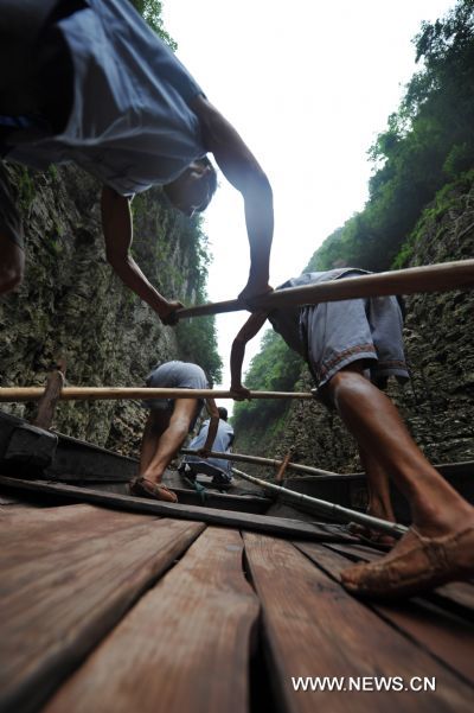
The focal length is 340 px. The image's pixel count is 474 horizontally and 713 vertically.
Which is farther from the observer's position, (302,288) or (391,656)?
(302,288)

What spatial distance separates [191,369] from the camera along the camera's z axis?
11.3 ft

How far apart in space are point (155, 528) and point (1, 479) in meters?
0.94

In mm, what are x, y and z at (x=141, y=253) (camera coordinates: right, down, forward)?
(-2670, -2886, 9484)

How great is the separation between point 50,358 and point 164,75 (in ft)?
13.4

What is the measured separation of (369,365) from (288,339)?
735 millimetres

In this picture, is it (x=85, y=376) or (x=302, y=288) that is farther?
(x=85, y=376)

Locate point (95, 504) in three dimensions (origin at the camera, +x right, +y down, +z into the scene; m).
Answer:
(-0.61, 0.64, 1.47)

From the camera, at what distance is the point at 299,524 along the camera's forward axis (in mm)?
1658

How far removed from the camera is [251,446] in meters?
18.5

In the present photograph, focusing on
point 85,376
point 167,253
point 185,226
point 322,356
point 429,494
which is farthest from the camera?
point 185,226

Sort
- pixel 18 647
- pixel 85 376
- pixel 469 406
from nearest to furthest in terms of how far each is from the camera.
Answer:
pixel 18 647 < pixel 469 406 < pixel 85 376

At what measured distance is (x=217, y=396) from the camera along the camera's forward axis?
113 inches

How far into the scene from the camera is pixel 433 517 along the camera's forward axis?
77 centimetres

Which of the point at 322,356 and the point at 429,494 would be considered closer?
the point at 429,494

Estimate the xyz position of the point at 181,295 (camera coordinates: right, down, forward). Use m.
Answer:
(-2.25, -2.47, 13.86)

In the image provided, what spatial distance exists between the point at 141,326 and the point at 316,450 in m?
5.76

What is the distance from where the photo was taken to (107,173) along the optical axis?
119 centimetres

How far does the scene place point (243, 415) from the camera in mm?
20938

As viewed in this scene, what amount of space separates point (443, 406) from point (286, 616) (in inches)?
205

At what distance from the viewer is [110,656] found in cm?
35

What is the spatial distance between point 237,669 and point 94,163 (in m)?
1.35

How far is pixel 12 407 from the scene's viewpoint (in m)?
3.48
